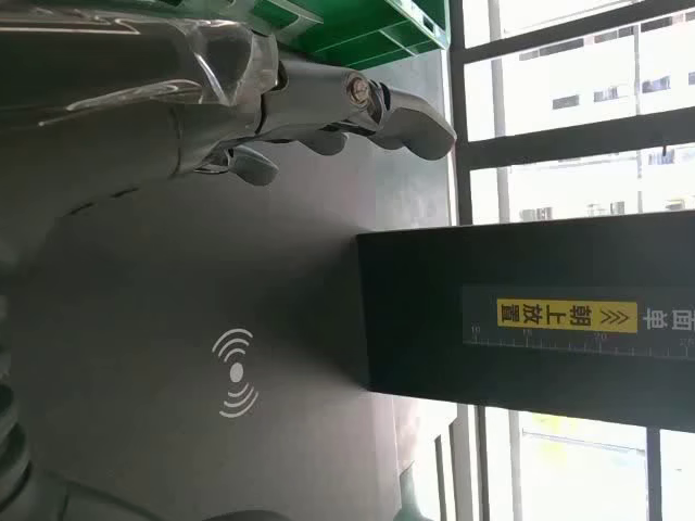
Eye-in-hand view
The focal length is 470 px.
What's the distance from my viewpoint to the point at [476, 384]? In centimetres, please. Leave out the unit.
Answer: 35.1
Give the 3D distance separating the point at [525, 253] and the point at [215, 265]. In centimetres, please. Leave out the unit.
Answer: 20.2
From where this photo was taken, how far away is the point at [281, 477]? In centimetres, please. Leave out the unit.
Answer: 30.3
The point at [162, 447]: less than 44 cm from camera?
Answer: yes
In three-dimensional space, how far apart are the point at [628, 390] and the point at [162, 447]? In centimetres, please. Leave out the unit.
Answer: 27.3
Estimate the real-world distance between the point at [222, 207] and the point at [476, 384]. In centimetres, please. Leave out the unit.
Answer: 22.5
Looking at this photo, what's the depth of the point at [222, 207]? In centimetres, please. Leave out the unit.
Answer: 25.8
